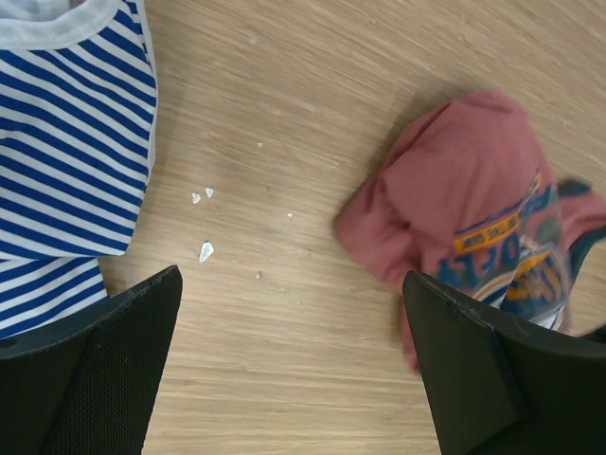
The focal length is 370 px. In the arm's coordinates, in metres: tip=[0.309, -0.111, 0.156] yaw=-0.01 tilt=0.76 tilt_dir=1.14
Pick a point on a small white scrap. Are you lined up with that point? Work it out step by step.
Small white scrap: at (206, 250)
Where the gripper would land if lowered vertically: (228, 219)
Error right in the image ≈ -0.017 m
Error up in the image ≈ -0.023 m
Image right, in the arm's axes = (cos(yaw), sin(yaw)) = (cos(-0.01), sin(-0.01)) = (1.000, -0.010)
Image up, in the arm's axes = (-sin(yaw), cos(yaw)) = (0.010, 1.000)
Move = error right × image right + error up × image up = -0.017 × (1.000, -0.010) + (-0.023) × (0.010, 1.000) = (-0.017, -0.023) m
New position = tip + move = (0.309, -0.111) + (-0.017, -0.023) = (0.292, -0.134) m
Distance to move = √((-0.017)² + (-0.023)²) = 0.029 m
Lined up (within 0.02 m)? 0.029 ≥ 0.02, so no
